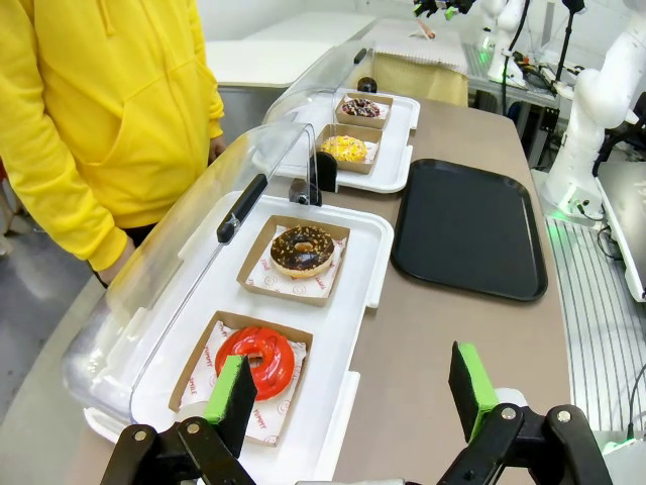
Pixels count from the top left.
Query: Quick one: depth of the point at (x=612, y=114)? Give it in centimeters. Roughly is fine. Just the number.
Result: 63
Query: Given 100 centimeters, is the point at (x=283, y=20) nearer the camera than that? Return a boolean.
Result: False
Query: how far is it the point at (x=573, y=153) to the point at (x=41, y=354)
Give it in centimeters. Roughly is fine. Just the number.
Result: 235
